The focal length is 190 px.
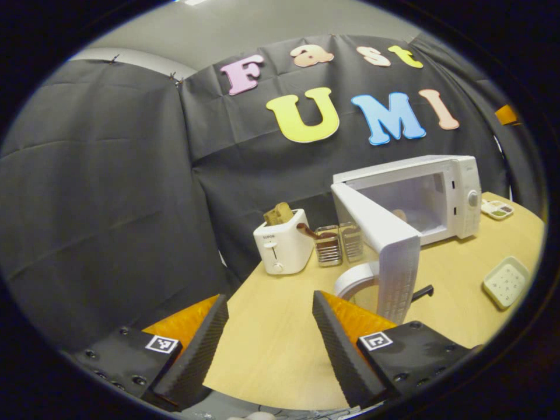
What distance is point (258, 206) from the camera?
0.909 meters

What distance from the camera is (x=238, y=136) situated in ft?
2.842

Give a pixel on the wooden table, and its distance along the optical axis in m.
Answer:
(273, 344), 0.276 m

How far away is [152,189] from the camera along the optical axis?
0.666m

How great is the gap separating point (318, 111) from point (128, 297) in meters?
1.273

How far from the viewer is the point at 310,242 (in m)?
0.626

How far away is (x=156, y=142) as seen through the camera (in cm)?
70.6

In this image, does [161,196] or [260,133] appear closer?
[161,196]

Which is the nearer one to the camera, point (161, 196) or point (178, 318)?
point (178, 318)

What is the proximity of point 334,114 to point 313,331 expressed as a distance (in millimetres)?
961

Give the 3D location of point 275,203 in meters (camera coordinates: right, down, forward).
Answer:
(-0.021, -0.037, 0.893)

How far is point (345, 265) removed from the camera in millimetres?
515

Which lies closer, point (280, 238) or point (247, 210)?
point (280, 238)

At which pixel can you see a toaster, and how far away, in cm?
[282,245], 52.6 cm

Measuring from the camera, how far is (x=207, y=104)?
884mm

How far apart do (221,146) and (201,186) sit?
0.864 ft

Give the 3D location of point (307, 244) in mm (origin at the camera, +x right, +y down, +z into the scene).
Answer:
(92, 127, 601)

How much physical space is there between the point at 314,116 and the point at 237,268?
1.020 metres

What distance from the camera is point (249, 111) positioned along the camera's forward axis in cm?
85.3
